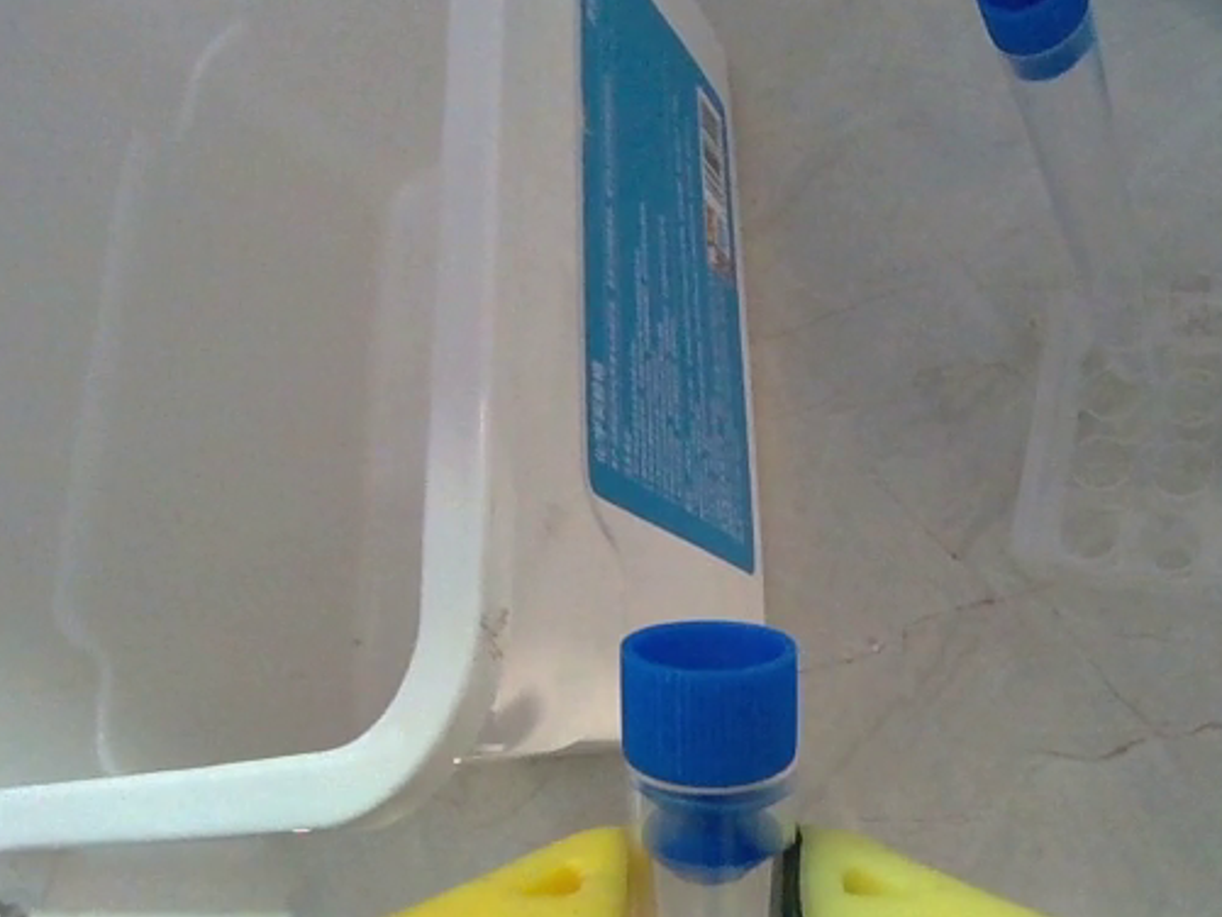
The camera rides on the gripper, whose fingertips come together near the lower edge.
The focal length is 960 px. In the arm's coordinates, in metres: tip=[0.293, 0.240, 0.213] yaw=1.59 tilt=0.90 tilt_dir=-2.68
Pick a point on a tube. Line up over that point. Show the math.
Tube: pixel (708, 708)
Where the gripper would land: (1060, 856)
Error right in the image ≈ 0.011 m, ignoring height (the point only appears left of the landing spot because of the viewpoint)
Error up in the image ≈ 0.014 m
Image right, in the arm's axes = (cos(yaw), sin(yaw)) = (cos(1.59), sin(1.59)) = (-0.019, 1.000)
Image up, in the arm's axes = (-sin(yaw), cos(yaw)) = (-1.000, -0.019)
Move = error right × image right + error up × image up = 0.011 × (-0.019, 1.000) + 0.014 × (-1.000, -0.019) = (-0.014, 0.011) m
Goal = tip + move = (0.293, 0.240) + (-0.014, 0.011) = (0.279, 0.251) m
Length of the move = √((-0.014)² + 0.011²) = 0.018 m
Lined up before moving (within 0.02 m)? 0.018 < 0.02, so yes
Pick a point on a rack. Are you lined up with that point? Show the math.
Rack: pixel (1147, 542)
Where the gripper would land: (1060, 856)
Error right in the image ≈ 0.035 m
Error up in the image ≈ 0.083 m
Image right, in the arm's axes = (cos(yaw), sin(yaw)) = (cos(1.59), sin(1.59)) = (-0.019, 1.000)
Image up, in the arm's axes = (-sin(yaw), cos(yaw)) = (-1.000, -0.019)
Move = error right × image right + error up × image up = 0.035 × (-0.019, 1.000) + 0.083 × (-1.000, -0.019) = (-0.084, 0.033) m
Goal = tip + move = (0.293, 0.240) + (-0.084, 0.033) = (0.209, 0.273) m
Length of the move = √((-0.084)² + 0.033²) = 0.090 m
Lined up (within 0.02 m)? 0.090 ≥ 0.02, so no
